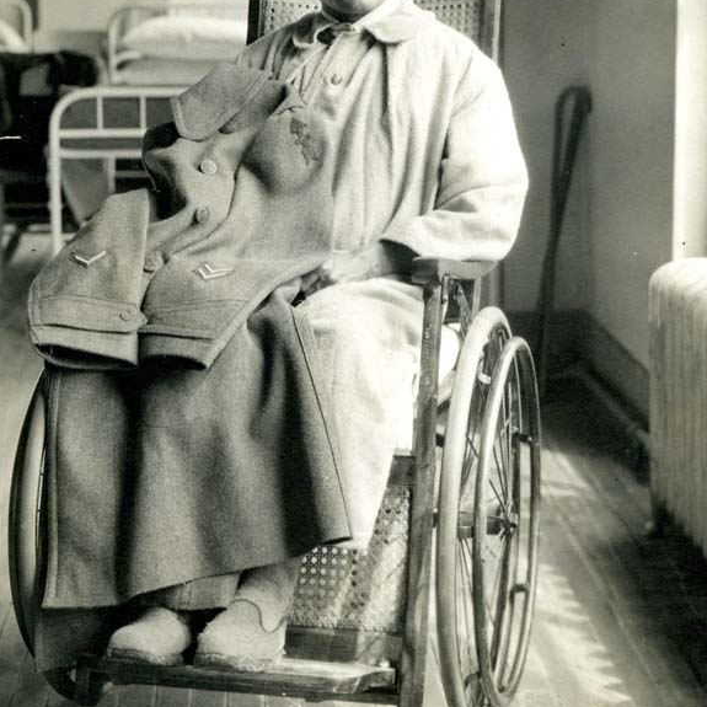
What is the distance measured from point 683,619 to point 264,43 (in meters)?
1.35

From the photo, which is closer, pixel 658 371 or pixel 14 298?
pixel 658 371

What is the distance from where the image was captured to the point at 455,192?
2.35 m

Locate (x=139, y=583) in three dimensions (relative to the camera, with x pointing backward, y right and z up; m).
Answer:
(-1.97, -0.30, -0.32)

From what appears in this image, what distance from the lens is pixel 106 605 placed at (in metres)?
2.02

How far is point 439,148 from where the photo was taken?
2426mm

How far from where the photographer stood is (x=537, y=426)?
8.32ft

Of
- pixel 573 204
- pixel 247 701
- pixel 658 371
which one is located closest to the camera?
pixel 247 701

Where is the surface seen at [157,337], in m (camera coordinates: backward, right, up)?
(-1.97, -0.28, 0.02)

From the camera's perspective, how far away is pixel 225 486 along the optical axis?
199 cm

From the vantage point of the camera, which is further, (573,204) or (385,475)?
(573,204)

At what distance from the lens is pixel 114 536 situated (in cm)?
202

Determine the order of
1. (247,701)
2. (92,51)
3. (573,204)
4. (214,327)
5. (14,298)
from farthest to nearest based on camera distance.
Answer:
1. (92,51)
2. (14,298)
3. (573,204)
4. (247,701)
5. (214,327)

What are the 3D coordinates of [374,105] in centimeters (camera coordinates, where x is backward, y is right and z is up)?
(-247, 4, 44)

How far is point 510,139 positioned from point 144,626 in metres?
1.07

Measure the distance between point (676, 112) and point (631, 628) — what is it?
129 centimetres

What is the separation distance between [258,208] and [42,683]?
91cm

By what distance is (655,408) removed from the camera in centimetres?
298

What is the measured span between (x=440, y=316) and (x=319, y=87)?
0.62m

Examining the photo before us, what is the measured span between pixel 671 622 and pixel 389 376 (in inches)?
35.3

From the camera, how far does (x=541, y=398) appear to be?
165 inches

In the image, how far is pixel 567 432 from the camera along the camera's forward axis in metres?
3.89
